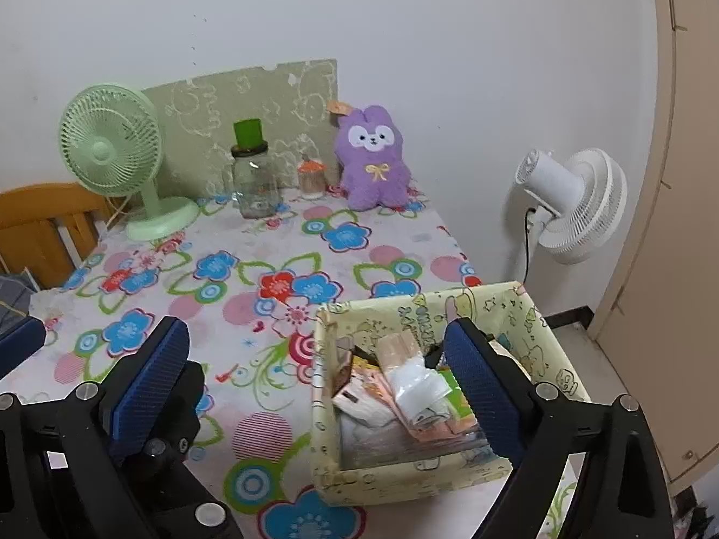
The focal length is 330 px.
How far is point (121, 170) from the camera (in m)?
0.505
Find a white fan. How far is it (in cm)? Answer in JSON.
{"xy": [574, 203], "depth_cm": 57.6}
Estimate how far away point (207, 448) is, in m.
0.254
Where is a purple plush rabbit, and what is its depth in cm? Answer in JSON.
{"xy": [373, 157], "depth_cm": 61.4}
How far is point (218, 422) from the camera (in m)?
0.280
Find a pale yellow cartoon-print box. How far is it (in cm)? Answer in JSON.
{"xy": [426, 475], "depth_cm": 14.6}
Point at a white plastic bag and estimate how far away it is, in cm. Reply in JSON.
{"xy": [413, 385], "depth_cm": 21.5}
